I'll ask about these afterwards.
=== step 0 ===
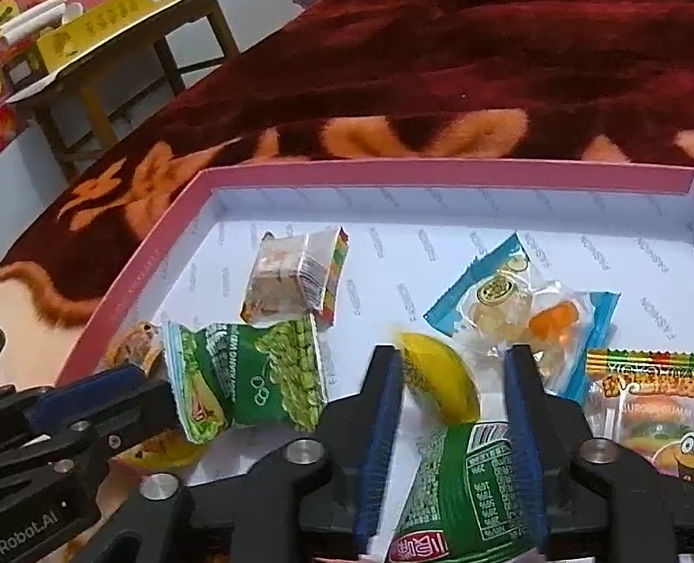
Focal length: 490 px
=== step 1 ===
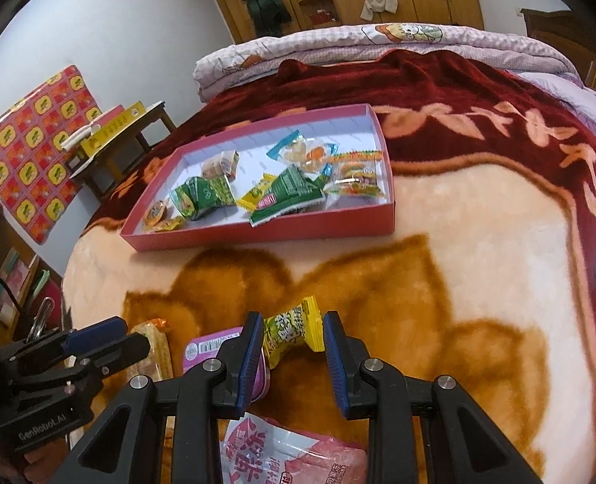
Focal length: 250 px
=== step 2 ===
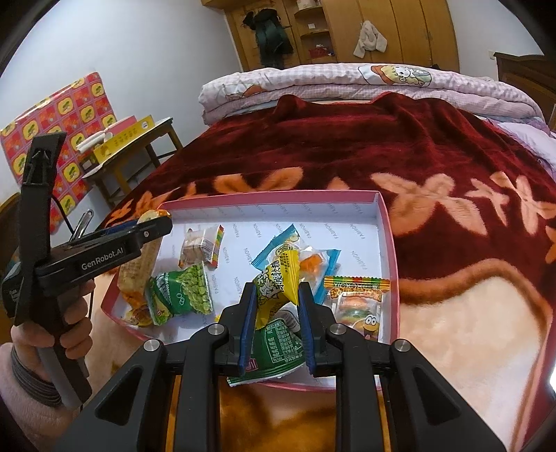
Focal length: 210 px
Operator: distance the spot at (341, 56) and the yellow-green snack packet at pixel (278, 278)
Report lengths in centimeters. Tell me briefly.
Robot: 276.4 cm or so.
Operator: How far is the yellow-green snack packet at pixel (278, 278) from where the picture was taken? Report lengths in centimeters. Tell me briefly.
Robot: Looks like 11.8 cm.
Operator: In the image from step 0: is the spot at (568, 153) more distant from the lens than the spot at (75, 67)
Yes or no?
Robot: No.
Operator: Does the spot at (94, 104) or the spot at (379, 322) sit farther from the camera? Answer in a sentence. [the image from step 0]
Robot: It would be the spot at (94, 104).
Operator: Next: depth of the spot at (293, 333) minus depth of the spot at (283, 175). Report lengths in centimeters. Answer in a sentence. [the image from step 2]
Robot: Depth difference is -18.1 cm.
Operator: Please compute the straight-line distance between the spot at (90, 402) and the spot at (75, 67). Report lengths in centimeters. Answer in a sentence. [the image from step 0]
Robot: I get 107.9 cm.
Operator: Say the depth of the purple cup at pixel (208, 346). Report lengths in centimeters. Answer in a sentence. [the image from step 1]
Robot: It's 13.8 cm away.
